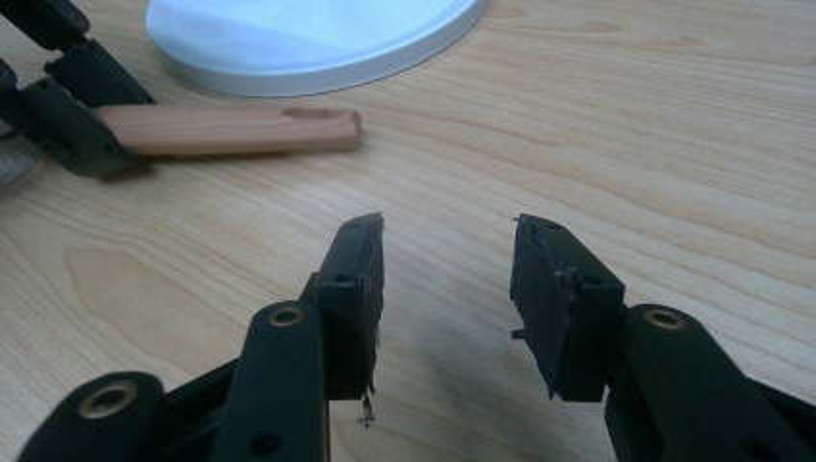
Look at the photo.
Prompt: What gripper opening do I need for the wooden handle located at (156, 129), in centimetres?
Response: Approximately 1.9 centimetres

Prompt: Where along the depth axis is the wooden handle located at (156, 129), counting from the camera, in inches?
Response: Approximately 6.6 inches

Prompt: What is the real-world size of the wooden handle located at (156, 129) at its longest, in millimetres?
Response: Approximately 100 millimetres

